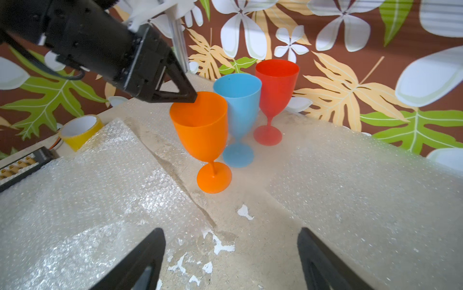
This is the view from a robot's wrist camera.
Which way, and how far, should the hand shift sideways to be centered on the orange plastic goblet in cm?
Left by 3.6 centimetres.
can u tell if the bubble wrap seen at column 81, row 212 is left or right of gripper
Left.
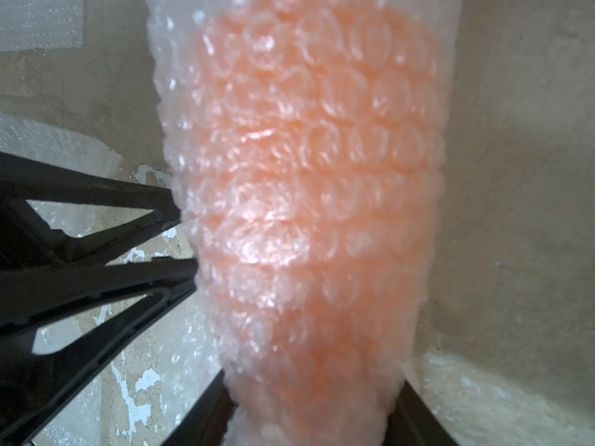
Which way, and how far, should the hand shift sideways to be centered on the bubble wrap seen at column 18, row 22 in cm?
Left by 30.6 centimetres.
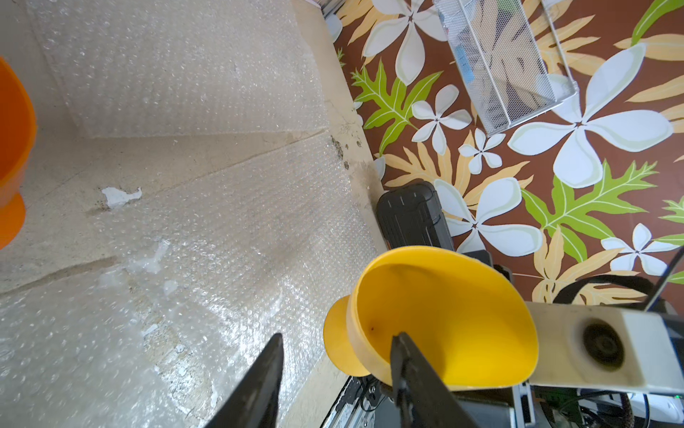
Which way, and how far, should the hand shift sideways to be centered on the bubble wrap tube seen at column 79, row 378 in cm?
Left by 21.2 centimetres.
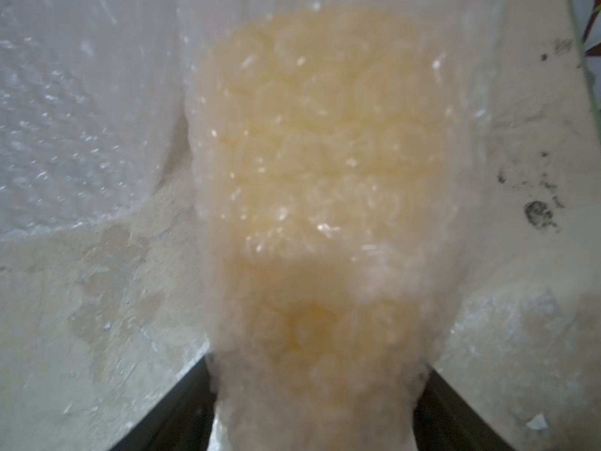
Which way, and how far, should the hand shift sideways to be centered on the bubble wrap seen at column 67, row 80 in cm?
Left by 12.7 centimetres.
